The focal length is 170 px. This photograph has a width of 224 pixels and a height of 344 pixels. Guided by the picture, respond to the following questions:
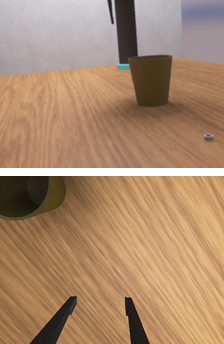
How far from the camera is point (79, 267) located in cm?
27.7

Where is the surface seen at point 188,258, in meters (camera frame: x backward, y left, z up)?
(-0.267, -0.119, 0.001)

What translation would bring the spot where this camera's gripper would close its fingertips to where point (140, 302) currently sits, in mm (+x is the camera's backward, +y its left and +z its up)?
(-171, -55, -44)

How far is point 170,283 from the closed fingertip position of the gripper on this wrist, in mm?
191

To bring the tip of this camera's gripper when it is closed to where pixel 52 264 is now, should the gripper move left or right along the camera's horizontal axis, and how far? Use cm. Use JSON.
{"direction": "left", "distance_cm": 8.8}

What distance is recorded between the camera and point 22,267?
0.280 m

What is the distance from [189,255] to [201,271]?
33 millimetres

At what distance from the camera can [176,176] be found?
0.239 metres

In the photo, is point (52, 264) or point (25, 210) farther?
point (52, 264)

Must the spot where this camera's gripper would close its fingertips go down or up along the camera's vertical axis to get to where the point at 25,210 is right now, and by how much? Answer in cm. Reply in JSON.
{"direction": "up", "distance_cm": 8.8}

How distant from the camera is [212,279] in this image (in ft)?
0.900

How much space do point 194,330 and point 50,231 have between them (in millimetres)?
290

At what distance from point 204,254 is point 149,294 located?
10.5 cm

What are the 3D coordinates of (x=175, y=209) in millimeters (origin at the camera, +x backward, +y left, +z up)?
(-250, -92, 73)

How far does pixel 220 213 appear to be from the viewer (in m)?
0.249

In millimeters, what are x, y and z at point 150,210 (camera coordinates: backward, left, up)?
(-251, -56, 72)

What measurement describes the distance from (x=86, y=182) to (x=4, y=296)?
9.08 inches

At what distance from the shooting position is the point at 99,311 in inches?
11.61

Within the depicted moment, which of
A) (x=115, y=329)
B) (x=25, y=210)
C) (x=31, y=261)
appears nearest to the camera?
(x=25, y=210)

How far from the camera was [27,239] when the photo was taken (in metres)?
0.268

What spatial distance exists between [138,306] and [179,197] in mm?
178

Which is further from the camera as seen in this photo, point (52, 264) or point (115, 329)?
point (115, 329)

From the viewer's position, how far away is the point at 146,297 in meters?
0.285

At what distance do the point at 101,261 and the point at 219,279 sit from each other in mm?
190

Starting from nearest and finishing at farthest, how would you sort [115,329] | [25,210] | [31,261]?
1. [25,210]
2. [31,261]
3. [115,329]

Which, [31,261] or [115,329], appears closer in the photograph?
[31,261]

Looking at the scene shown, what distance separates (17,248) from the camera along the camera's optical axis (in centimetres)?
27.2
